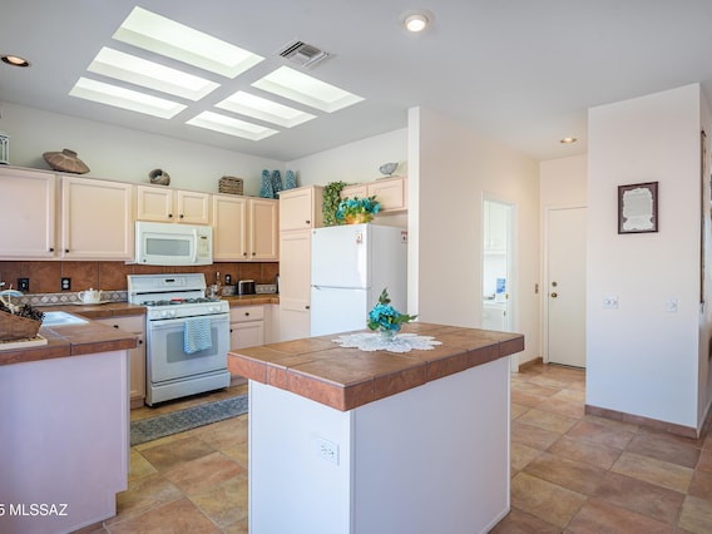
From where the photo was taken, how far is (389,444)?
154 centimetres

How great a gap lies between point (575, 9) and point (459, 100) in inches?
53.8

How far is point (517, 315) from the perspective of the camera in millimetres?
5098

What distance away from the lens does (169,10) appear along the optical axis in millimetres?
2331

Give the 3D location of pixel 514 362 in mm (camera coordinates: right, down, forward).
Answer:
(1893, 1144, 5052)

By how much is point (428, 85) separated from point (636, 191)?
189cm

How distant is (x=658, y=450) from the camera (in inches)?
118

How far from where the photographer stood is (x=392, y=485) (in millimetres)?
1548

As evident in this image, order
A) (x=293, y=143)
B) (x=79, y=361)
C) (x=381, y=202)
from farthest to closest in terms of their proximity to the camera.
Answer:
(x=293, y=143)
(x=381, y=202)
(x=79, y=361)

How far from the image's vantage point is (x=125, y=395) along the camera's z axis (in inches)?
89.2

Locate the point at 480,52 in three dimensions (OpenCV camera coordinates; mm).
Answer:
(804, -1384, 2729)

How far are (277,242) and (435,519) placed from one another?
4039 mm

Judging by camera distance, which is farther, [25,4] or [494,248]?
[494,248]

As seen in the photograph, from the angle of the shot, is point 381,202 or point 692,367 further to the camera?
point 381,202

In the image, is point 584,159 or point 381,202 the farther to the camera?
point 584,159

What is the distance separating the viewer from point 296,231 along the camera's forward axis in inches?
192

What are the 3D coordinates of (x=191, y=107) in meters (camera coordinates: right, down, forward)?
(-1.47, -1.43, 3.83)

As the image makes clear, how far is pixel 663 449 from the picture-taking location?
3.03 m

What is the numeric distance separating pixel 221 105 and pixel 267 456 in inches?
126

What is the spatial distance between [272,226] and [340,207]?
1.53 meters

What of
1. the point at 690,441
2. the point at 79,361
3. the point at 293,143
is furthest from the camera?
the point at 293,143

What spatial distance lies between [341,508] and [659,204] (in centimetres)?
336

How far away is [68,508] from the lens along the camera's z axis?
2089mm
